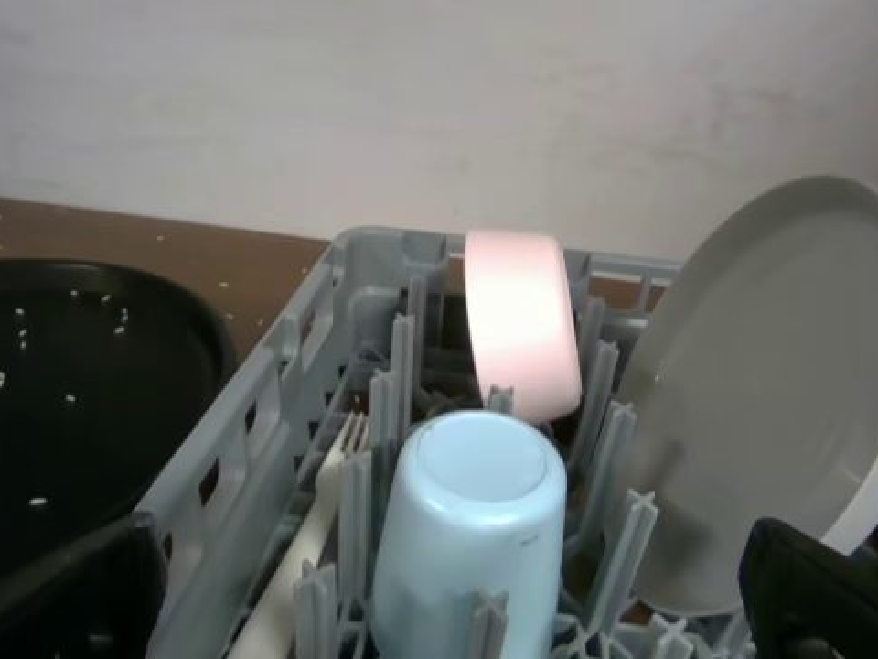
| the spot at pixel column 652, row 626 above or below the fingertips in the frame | below |
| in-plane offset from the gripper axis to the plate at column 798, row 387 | right: 14.0 centimeters / down: 4.8 centimeters |
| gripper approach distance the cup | 6.9 centimeters |
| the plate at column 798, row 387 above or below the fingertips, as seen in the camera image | above |
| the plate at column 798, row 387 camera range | 23.6 centimeters |
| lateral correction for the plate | right |
